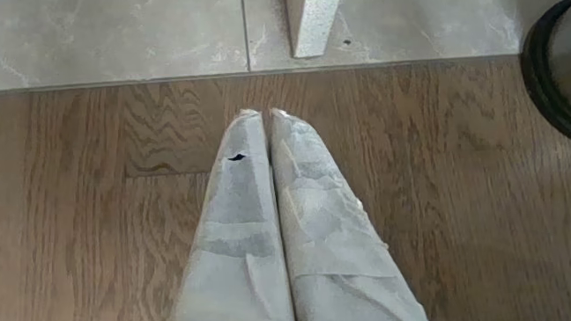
Say the depth of the point at [551, 44].
79.3 cm.
Measure how far the point at [515, 77] and the point at [316, 1] are from each other.
31.7 cm.
Need depth of the point at [316, 1] from the camera.
66.0 cm.
Work out how far the point at [395, 86] is from the point at [444, 25].
12.1 cm.
